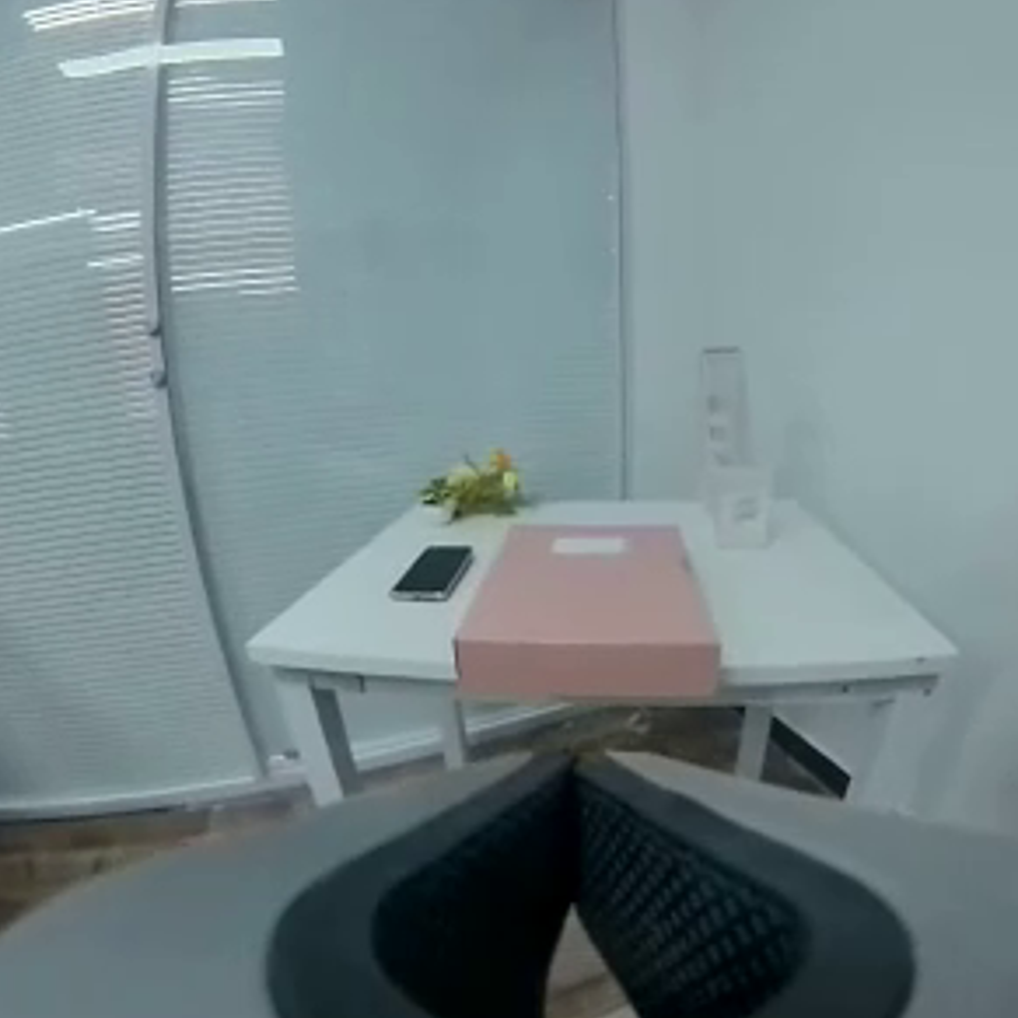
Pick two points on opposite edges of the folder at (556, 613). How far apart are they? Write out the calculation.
True size: about 23.8 cm
Edges: (463, 613), (708, 613)
Size in pixels = 708 - 463 = 245 px
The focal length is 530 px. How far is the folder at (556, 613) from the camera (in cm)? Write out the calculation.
Distance = focal length * true size / size in pixels = 530 * 23.8 / 245 = 51.5 cm
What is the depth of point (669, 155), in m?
1.25
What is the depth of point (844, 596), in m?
0.63
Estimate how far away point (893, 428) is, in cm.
94.0
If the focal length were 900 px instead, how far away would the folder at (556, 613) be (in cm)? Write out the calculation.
Distance = focal length * true size / size in pixels = 900 * 23.8 / 245 = 87.4 cm
